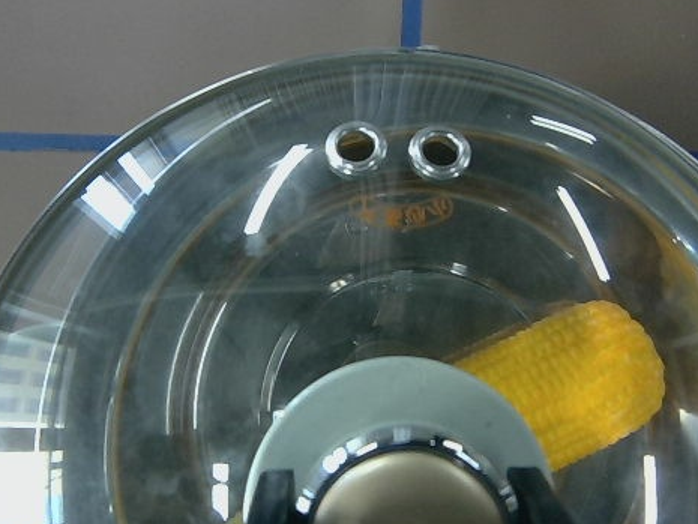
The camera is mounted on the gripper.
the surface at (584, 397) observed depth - 23 centimetres
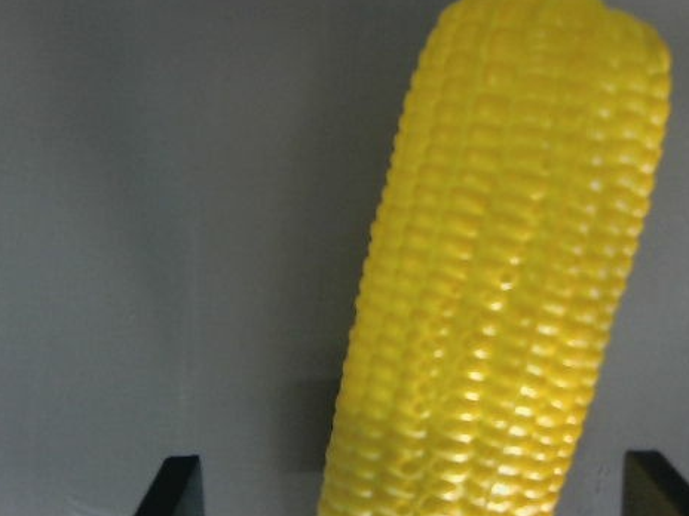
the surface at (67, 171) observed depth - 16 centimetres
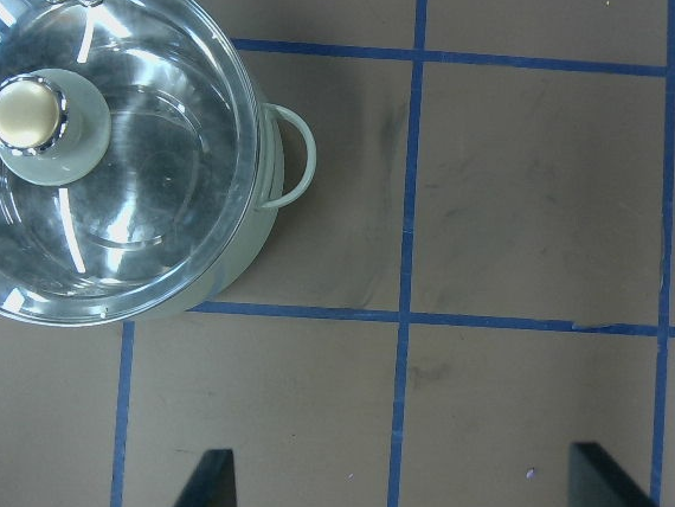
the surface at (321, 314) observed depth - 49 centimetres
